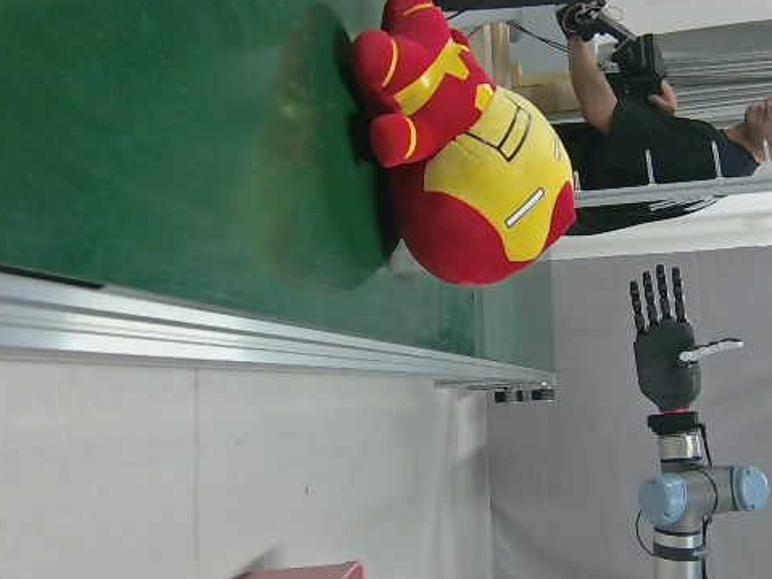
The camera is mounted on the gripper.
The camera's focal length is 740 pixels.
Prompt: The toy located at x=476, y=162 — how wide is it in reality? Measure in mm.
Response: 96 mm

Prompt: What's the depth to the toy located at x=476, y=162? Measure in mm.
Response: 452 mm

